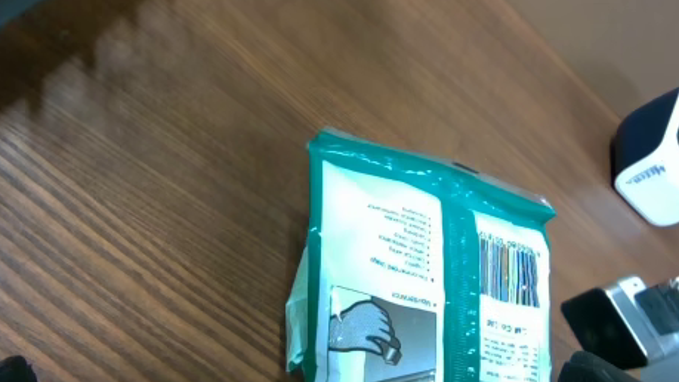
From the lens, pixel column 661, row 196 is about 19.6 in away.
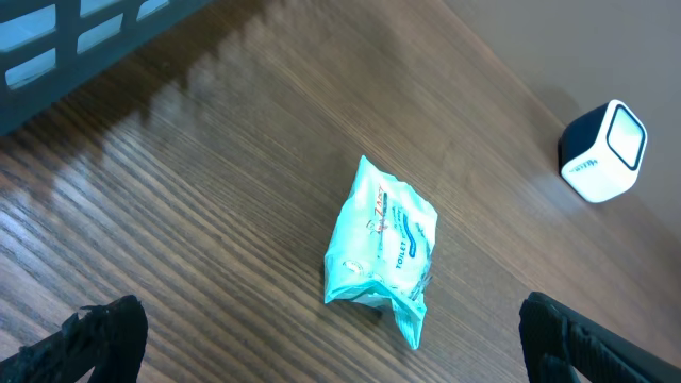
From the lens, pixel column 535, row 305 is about 3.3 in away.
